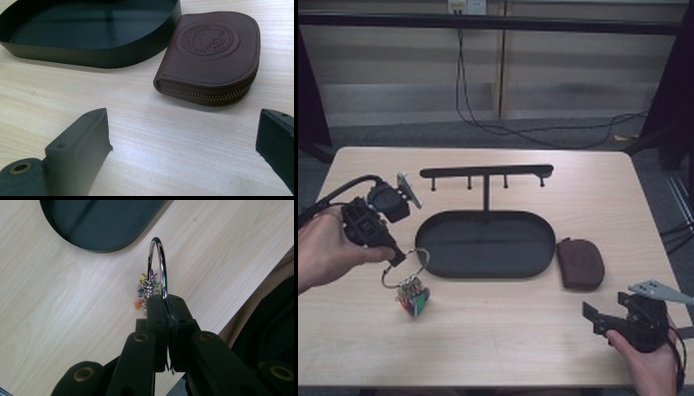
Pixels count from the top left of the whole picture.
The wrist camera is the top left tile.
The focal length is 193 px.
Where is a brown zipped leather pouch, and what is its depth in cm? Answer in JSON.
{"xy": [212, 57], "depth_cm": 16.9}
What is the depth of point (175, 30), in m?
0.202
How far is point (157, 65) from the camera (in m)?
0.214
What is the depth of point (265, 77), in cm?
17.8
